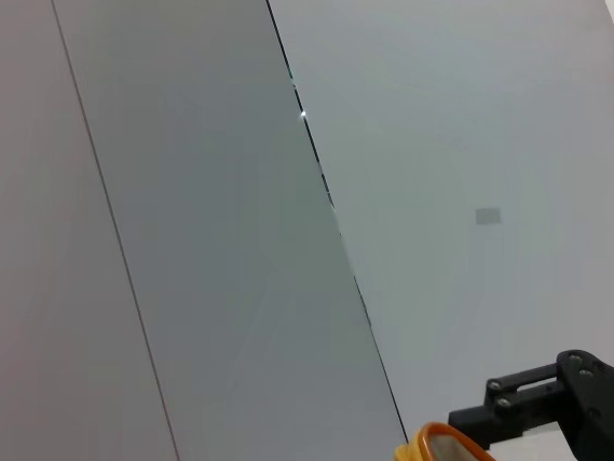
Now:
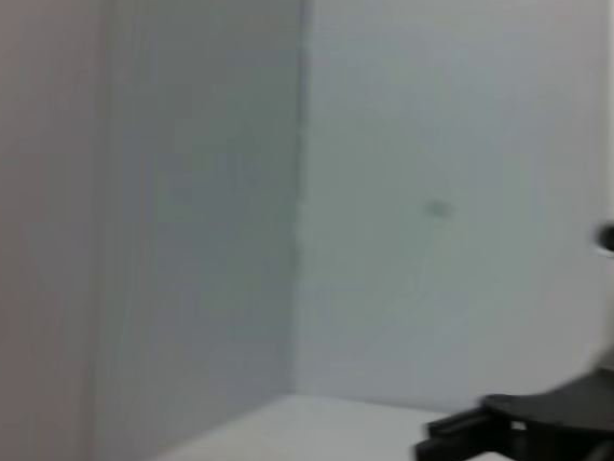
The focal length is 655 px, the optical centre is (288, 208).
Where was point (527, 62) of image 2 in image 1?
[526, 42]
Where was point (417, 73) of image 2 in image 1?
[420, 91]
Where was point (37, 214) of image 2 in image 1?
[85, 361]
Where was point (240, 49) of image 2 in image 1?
[239, 127]
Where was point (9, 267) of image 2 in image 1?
[72, 424]
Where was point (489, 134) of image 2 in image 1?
[514, 125]
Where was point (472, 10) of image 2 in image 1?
[453, 12]
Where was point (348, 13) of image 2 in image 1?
[334, 56]
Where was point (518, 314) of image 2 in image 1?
[611, 299]
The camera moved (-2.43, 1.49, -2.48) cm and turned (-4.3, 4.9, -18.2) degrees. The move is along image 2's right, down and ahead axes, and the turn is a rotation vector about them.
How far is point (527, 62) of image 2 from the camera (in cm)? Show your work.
Match in image 1: (526, 42)
Lens distortion: small
Corrected for the turn = (526, 42) rotated by (4.3, -4.9, 18.2) degrees = (515, 69)
Disparity in x = 515 − 527 = -12 px
Pixels from centre = 515 − 288 = 227 px
Depth = (focal length × move right − pixels from centre × move ahead) ÷ disparity = (655 × (-2.43) − 227 × (-2.48)) ÷ (-12) = (-1591.65 − (-562.96)) ÷ (-12) = -1028.69 ÷ (-12) = 85.7 cm
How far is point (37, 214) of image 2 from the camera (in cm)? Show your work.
Match in image 1: (85, 361)
Lens distortion: small
Corrected for the turn = (85, 361) rotated by (4.3, -4.9, 18.2) degrees = (-6, 234)
Disparity in x = -6 − 37 = -43 px
Pixels from centre = -6 − 288 = -294 px
Depth = (focal length × move right − pixels from centre × move ahead) ÷ disparity = (655 × (-2.43) − (-294) × (-2.48)) ÷ (-43) = (-1591.65 − 729.12) ÷ (-43) = -2320.77 ÷ (-43) = 54.0 cm
